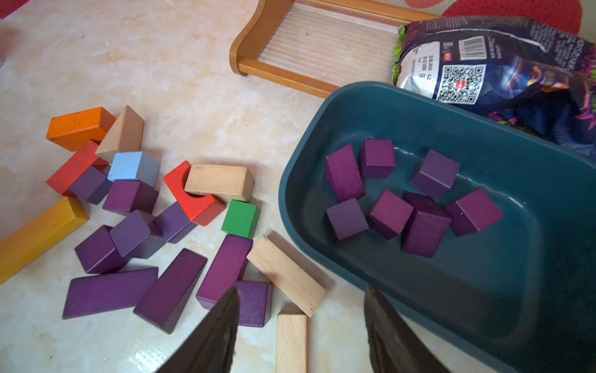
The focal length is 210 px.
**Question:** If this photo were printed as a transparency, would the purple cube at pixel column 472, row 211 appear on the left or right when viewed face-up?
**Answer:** right

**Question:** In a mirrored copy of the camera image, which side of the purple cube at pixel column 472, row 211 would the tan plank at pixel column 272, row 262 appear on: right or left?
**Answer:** right

